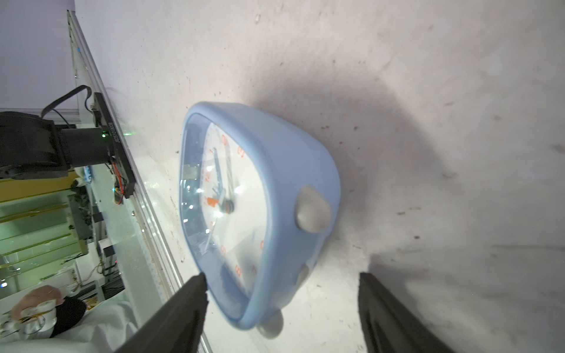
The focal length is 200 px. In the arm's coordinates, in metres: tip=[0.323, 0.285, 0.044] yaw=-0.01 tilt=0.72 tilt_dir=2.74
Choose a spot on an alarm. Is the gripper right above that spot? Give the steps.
Alarm: pixel (267, 191)
Going straight down, the gripper lands at: (280, 285)
Gap right in the image ≈ 0.009 m (measured in the arm's xy plane; from this camera angle, the point appears left of the landing spot)
Gap up in the image ≈ 0.050 m
Image right, in the arm's axes = (cos(yaw), sin(yaw)) = (cos(-0.01), sin(-0.01)) = (1.000, -0.010)
Image up, in the arm's axes = (-sin(yaw), cos(yaw)) = (0.010, 1.000)
Move = gap right × image right + gap up × image up = 0.009 × (1.000, -0.010) + 0.050 × (0.010, 1.000) = (0.009, 0.050) m
Goal = tip + move = (0.323, 0.285) + (0.009, 0.050) = (0.332, 0.335) m
Distance to move = √(0.009² + 0.050²) = 0.051 m
Lined up (within 0.02 m)? 0.051 ≥ 0.02, so no
